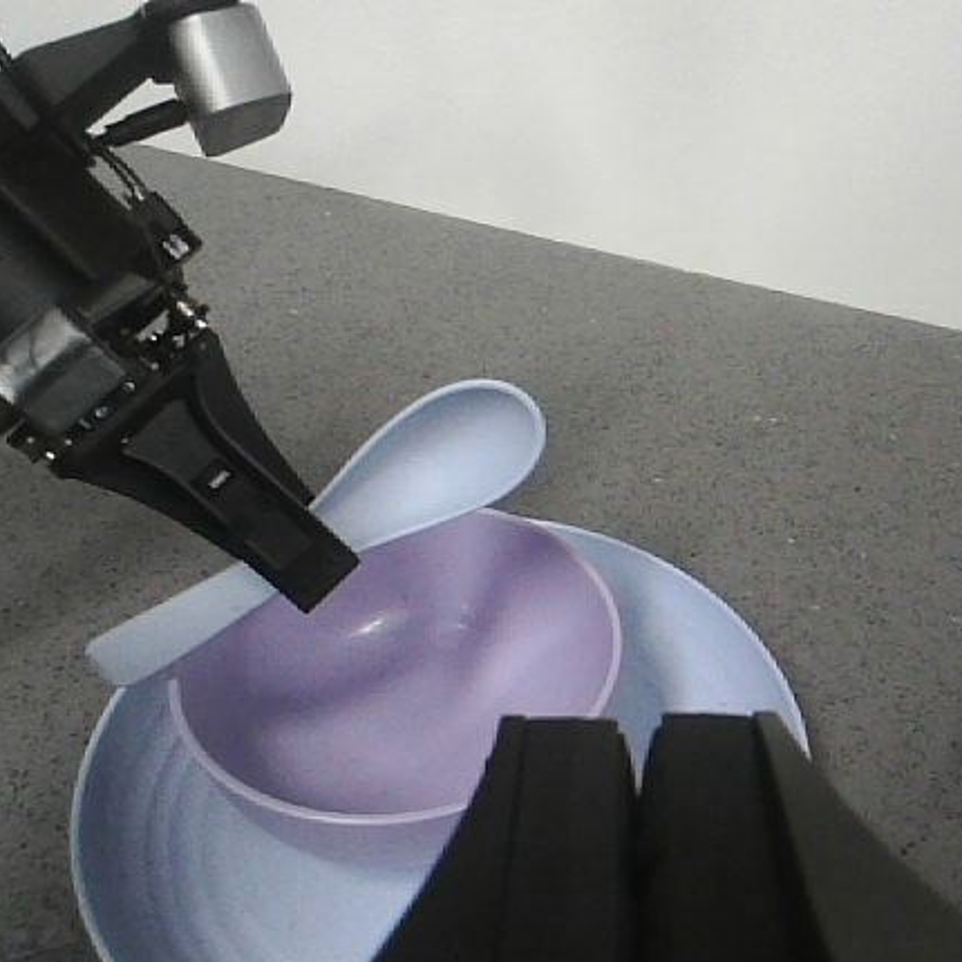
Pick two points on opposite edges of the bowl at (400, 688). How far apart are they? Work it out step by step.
True span ≈ 13.1 cm
Opposite edges: (218, 782), (604, 585)
Span in the image = √((604 − 218)² + (782 − 585)²) = 433 px
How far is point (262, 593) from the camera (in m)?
0.324
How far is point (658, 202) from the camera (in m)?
0.680
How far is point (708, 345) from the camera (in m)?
0.624
